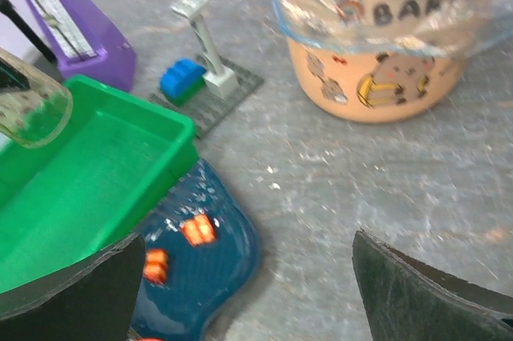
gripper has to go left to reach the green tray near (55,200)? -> yes
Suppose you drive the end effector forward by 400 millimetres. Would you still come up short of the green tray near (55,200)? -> no
